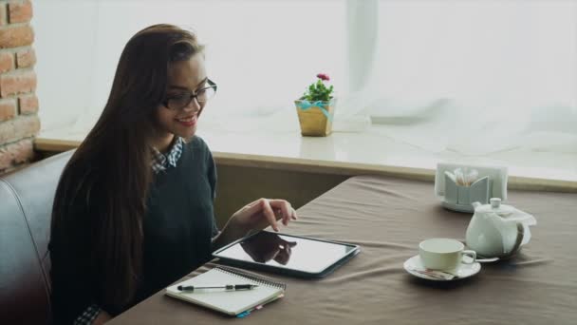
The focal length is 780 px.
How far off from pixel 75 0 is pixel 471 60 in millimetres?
1389

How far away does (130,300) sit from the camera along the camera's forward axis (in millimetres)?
1583

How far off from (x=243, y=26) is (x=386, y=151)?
0.69m

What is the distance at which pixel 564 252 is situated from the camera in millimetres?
1521

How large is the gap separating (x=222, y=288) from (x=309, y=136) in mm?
1200

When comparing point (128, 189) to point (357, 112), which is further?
point (357, 112)

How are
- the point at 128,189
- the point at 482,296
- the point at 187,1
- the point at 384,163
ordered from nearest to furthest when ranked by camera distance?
the point at 482,296 → the point at 128,189 → the point at 384,163 → the point at 187,1

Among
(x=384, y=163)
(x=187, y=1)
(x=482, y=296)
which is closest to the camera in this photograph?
(x=482, y=296)

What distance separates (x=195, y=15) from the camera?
2.68m

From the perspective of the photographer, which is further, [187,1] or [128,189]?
[187,1]

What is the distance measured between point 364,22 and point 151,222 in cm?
116

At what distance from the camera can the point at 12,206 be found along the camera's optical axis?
1.73 m

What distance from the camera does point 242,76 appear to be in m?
2.64

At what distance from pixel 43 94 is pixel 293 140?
0.92m

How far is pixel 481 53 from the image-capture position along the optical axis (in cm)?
231

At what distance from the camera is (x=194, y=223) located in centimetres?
175

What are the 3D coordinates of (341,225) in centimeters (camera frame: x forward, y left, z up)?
(170, -11, -14)

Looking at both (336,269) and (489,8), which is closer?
(336,269)

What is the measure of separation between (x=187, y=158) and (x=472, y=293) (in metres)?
0.74

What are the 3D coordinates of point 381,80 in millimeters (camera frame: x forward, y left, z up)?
(2471, -293, 260)

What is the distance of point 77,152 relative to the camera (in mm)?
1565

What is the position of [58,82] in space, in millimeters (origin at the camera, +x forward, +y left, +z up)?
(2760, 814, 283)

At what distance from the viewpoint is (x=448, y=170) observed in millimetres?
1849
